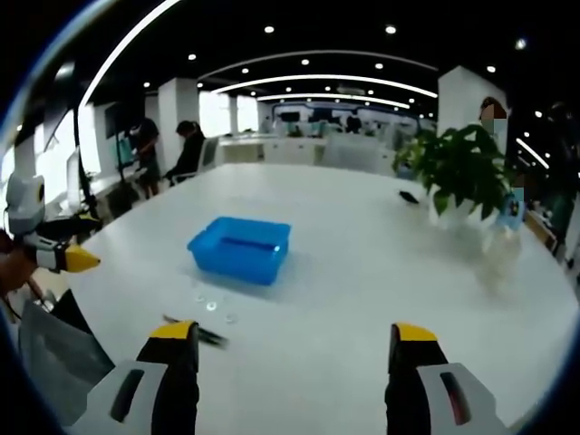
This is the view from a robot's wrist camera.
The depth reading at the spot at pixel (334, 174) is 36 in.
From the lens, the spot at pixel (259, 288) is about 12 in away.
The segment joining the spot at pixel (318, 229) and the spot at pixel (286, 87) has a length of 218 in.
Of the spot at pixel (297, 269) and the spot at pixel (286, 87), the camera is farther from the spot at pixel (286, 87).
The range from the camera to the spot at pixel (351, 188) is 29 in.
